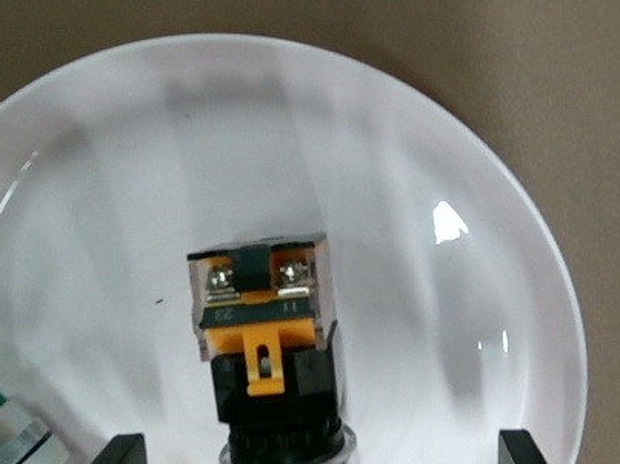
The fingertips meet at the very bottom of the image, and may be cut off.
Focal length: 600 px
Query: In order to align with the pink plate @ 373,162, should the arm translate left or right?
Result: Right, I think.
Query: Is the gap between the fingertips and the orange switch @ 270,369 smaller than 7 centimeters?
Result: yes
